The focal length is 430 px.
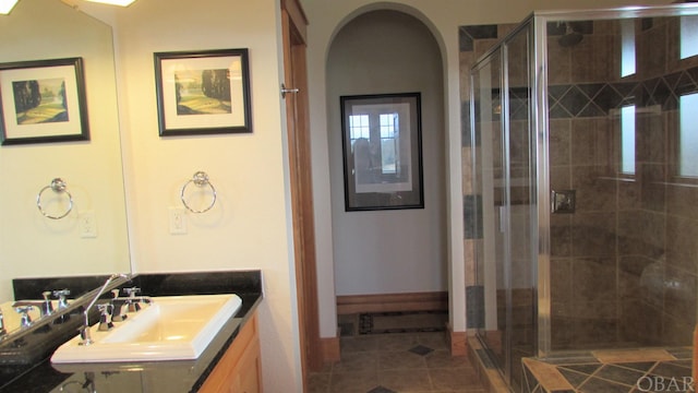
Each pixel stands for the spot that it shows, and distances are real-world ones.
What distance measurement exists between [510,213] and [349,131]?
1.76 m

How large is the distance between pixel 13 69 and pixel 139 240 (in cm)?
86

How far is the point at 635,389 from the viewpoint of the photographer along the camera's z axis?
1.75 meters

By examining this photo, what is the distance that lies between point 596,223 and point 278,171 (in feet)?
6.71

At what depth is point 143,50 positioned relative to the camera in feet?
6.11

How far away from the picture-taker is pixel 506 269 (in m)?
2.45

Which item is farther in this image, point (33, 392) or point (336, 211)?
point (336, 211)

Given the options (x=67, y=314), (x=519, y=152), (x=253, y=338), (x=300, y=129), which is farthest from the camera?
(x=300, y=129)

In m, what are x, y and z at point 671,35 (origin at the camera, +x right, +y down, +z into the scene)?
(1.73, -0.86, 2.31)

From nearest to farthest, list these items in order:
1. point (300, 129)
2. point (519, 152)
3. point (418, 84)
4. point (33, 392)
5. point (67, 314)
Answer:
point (33, 392)
point (67, 314)
point (519, 152)
point (300, 129)
point (418, 84)

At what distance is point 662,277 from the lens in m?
2.52

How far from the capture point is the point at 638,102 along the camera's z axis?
2582 millimetres

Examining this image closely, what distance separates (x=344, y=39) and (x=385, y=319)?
2.44 metres

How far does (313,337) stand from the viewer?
9.40 feet

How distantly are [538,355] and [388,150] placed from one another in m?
2.16

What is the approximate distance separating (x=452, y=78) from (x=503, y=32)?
44 centimetres

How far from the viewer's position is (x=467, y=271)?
294cm

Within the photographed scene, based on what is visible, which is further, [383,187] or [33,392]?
[383,187]

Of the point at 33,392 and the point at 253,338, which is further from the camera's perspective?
the point at 253,338

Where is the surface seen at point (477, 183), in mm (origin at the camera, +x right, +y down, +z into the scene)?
(852, -83, 2857)

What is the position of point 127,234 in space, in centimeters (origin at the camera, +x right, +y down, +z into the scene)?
(-96, 16, 187)

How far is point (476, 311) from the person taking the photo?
295cm

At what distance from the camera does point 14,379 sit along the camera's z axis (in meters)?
1.18
